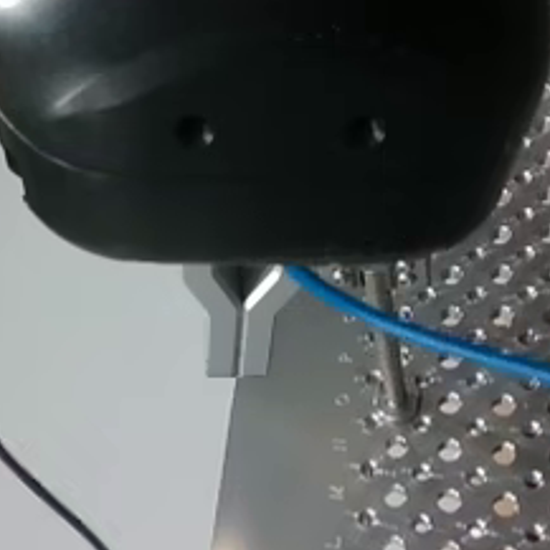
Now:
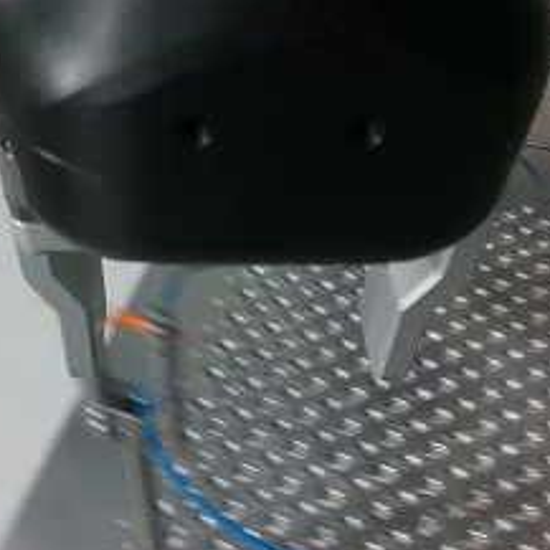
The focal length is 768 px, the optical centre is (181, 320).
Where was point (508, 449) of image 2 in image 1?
out of view
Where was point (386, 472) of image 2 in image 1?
out of view
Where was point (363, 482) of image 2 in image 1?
out of view
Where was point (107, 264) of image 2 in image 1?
hidden
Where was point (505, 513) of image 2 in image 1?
out of view
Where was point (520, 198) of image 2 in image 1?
out of view
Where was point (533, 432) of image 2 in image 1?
out of view
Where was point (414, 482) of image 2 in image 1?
out of view
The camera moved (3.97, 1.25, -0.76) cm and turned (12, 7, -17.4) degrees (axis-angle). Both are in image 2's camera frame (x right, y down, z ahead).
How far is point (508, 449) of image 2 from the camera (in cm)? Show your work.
In image 1: out of view, so can't triangulate
Depth ≈ 35.8 cm
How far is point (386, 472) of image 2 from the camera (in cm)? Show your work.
In image 1: out of view, so can't triangulate
Depth ≈ 35.5 cm
